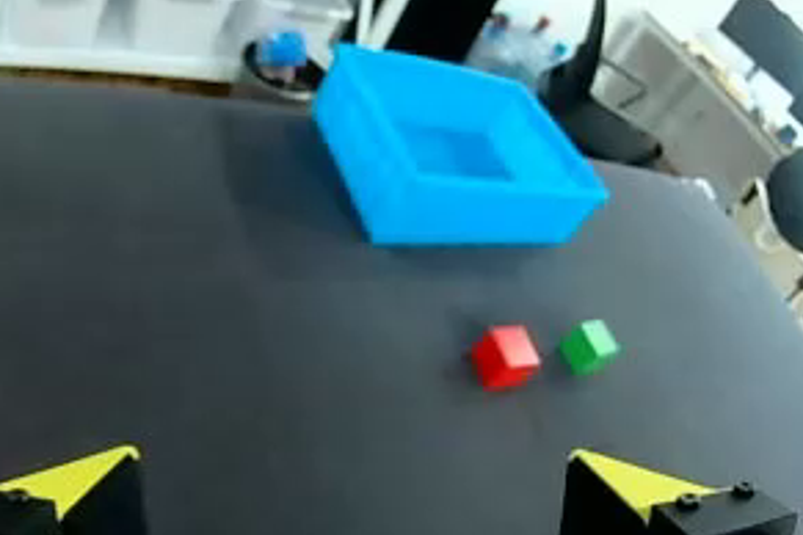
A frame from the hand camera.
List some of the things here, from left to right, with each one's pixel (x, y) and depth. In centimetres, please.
- blue plastic bin: [426, 150], 54.4 cm
- red cube: [503, 357], 36.7 cm
- green cube: [589, 346], 41.6 cm

